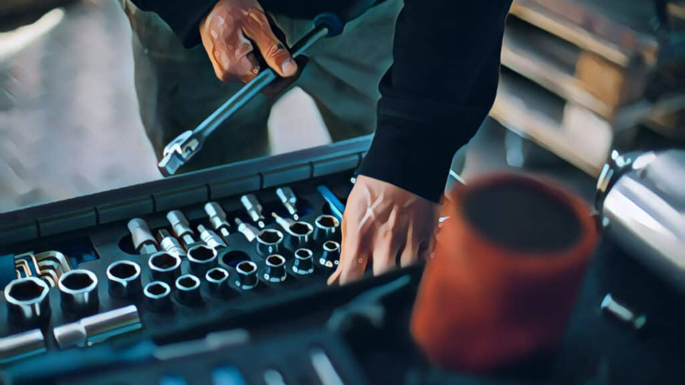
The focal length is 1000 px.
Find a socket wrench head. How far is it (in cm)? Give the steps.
Location: (27, 301)
Opposite edges: (27, 277), (29, 324)
Size in pixels = sqrt((29 - 27)^2 + (324 - 277)^2) = 47 px
Real size: about 3.7 cm
Distance = focal length * real size / size in pixels = 1000 * 3.7 / 47 = 78.7 cm
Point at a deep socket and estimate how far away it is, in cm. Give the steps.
Location: (98, 327)
Opposite edges: (55, 339), (139, 315)
Size in pixels = sqrt((139 - 55)^2 + (339 - 315)^2) = 87 px
Real size: about 6.6 cm
Distance = focal length * real size / size in pixels = 1000 * 6.6 / 87 = 75.9 cm
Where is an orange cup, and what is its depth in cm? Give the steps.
Location: (502, 272)
Opposite edges: (444, 366), (554, 186)
Size in pixels = sqrt((554 - 444)^2 + (366 - 186)^2) = 211 px
Real size: about 11.9 cm
Distance = focal length * real size / size in pixels = 1000 * 11.9 / 211 = 56.4 cm
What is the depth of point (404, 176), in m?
0.83
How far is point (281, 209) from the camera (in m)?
0.94
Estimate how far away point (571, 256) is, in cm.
54.2
